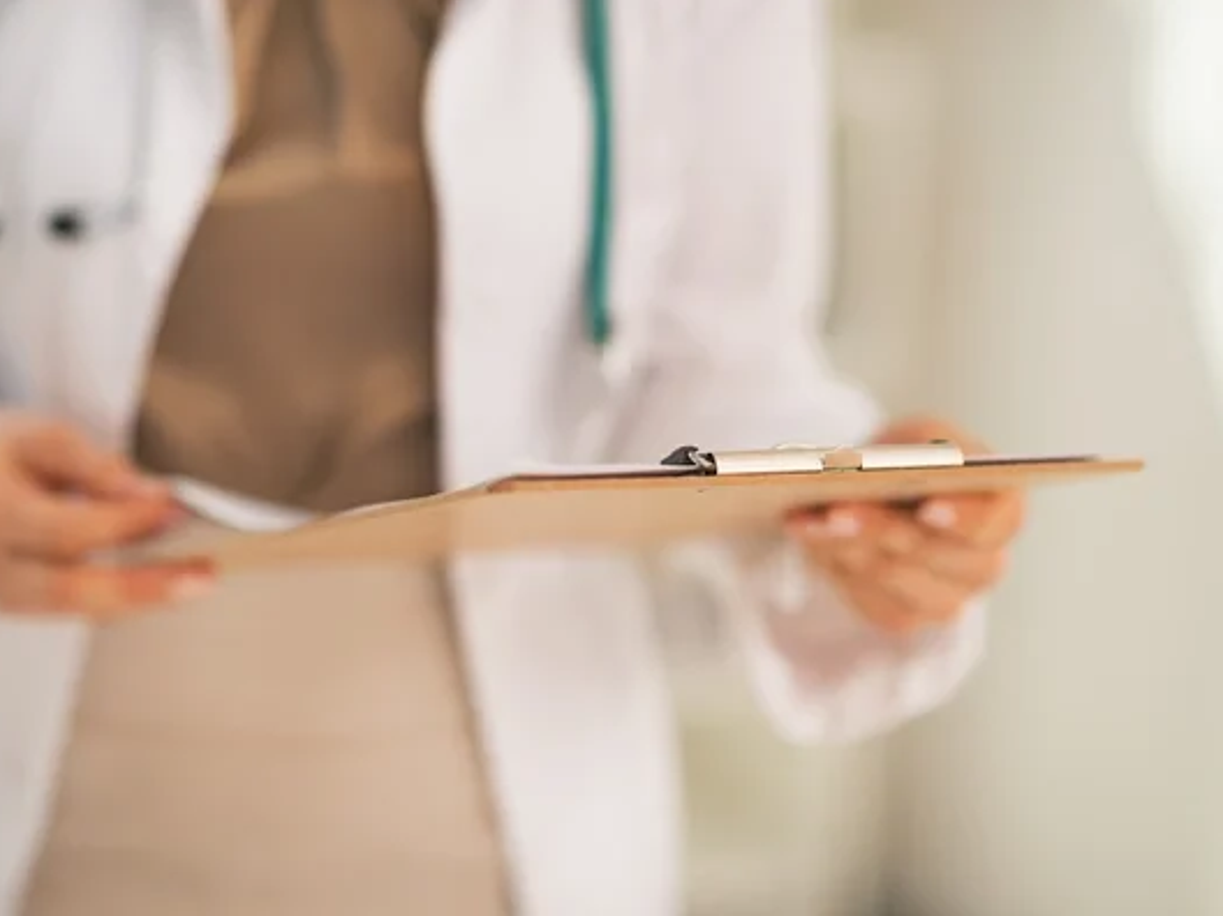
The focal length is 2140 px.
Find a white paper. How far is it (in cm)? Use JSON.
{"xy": [236, 510], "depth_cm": 87.3}
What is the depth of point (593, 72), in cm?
98.4
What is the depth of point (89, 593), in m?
0.860
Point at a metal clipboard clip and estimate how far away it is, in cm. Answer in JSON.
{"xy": [817, 459], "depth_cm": 71.1}
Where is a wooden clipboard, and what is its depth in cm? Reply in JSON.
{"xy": [646, 500], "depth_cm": 75.0}
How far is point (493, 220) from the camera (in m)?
0.955
